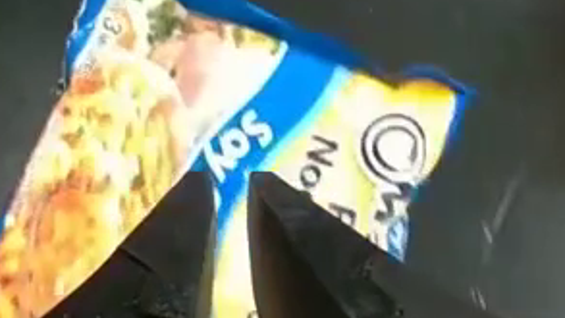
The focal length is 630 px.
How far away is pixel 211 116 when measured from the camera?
16.4cm

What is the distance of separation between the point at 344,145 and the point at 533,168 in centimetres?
8.4

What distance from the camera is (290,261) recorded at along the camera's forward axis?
0.08 m

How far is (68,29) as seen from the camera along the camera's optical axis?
199mm

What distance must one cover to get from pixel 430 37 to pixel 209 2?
78 mm

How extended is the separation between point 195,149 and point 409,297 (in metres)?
0.10

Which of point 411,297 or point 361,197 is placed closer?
point 411,297

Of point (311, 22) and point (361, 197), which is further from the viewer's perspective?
point (311, 22)

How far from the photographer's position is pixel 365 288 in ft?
0.23

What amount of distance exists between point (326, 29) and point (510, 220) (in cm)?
8.5

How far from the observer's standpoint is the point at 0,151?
0.19m

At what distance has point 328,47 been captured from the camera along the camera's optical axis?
217 mm

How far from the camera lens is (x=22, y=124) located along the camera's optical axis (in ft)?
0.62

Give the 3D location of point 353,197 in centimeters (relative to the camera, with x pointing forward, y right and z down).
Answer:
(16.8, 1.7, 1.0)

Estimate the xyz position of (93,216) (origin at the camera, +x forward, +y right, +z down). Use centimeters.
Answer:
(15.8, -4.8, 1.5)

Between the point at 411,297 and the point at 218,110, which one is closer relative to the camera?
the point at 411,297

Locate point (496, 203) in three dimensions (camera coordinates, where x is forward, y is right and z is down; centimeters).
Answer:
(21.7, 6.7, 1.4)

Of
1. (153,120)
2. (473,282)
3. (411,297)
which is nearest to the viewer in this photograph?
(411,297)

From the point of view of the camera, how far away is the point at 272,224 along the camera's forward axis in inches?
3.45

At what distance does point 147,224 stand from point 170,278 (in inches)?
0.61

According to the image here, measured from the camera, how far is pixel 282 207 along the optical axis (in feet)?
0.30

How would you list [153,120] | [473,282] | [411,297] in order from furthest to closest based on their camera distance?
[473,282]
[153,120]
[411,297]

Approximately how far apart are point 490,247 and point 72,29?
0.497 ft
